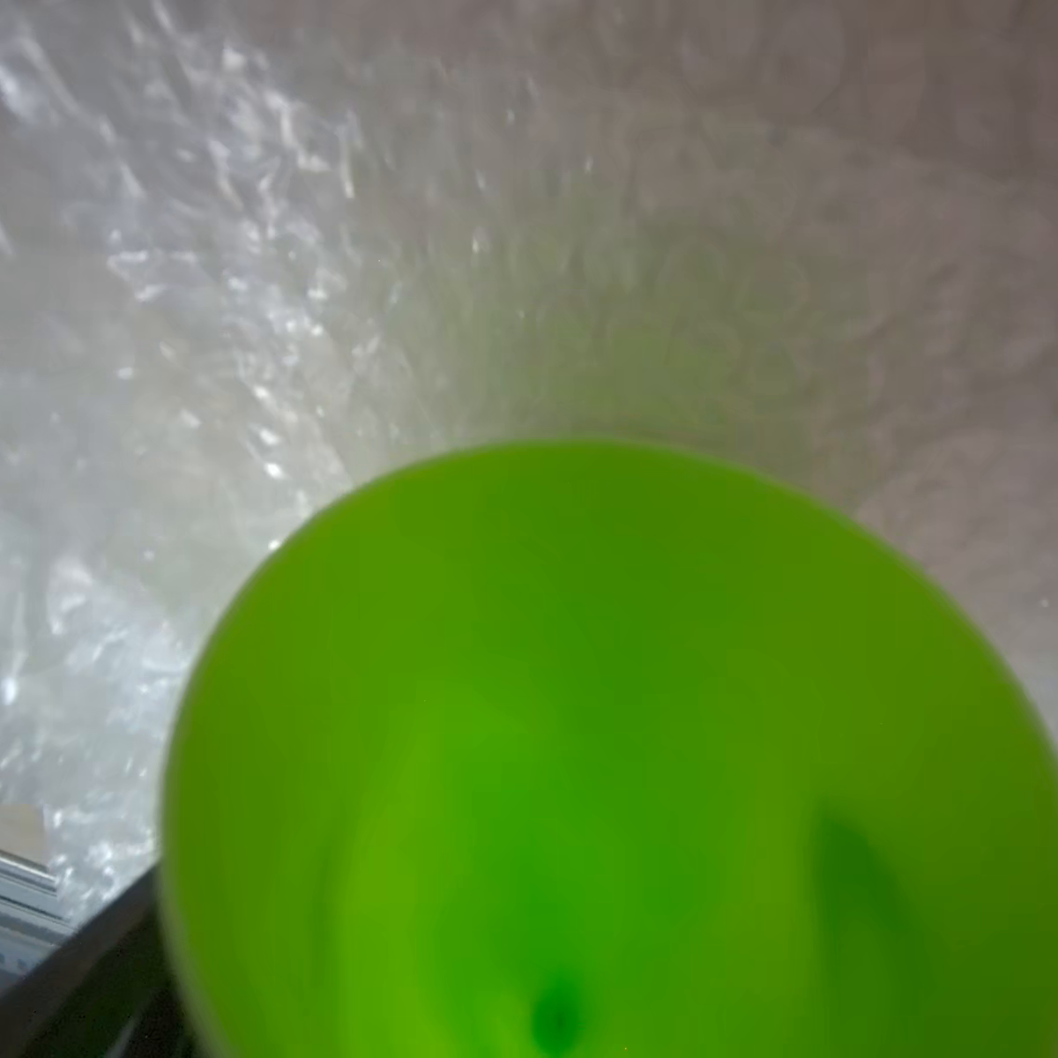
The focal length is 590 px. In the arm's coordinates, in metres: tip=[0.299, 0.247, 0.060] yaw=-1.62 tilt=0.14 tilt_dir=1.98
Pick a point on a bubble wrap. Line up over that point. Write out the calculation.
Bubble wrap: at (120, 270)
Where the gripper would land: (562, 666)
Gap right in the picture: about -0.075 m
Gap up in the picture: about 0.076 m
Picture right, in the arm's axes = (cos(yaw), sin(yaw)) = (cos(-1.62), sin(-1.62)) = (-0.049, -0.999)
Picture up, in the arm's axes = (-sin(yaw), cos(yaw)) = (0.999, -0.049)
Move = gap right * picture right + gap up * picture up = -0.075 * (-0.049, -0.999) + 0.076 * (0.999, -0.049) = (0.080, 0.071) m
New position = tip + move = (0.299, 0.247) + (0.080, 0.071) = (0.379, 0.318) m
Distance to move = sqrt(0.080^2 + 0.071^2) = 0.107 m
Lined up before the move (within 0.02 m)? 0.107 >= 0.02, so no
